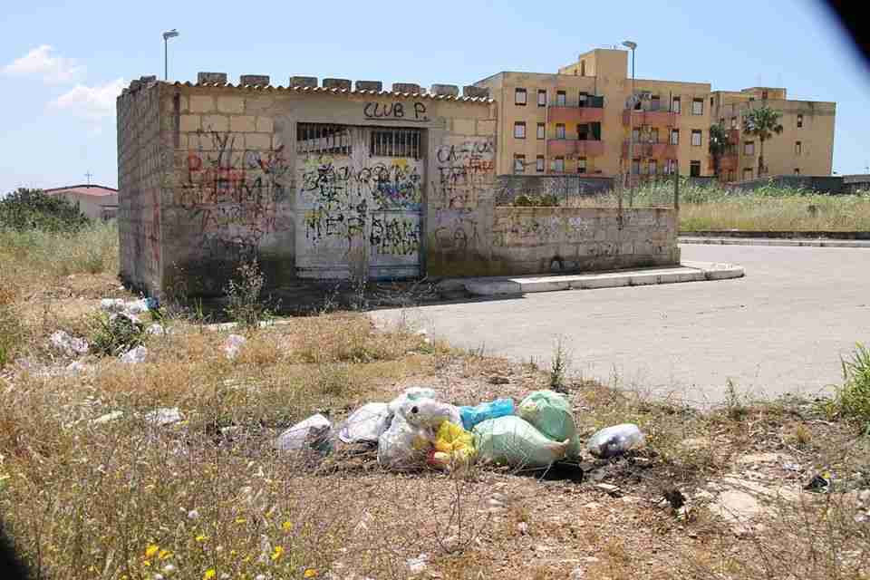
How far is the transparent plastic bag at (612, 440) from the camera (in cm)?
499.6
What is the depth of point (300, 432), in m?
4.887
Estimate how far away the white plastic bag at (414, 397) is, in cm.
517.2
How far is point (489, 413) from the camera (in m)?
5.297
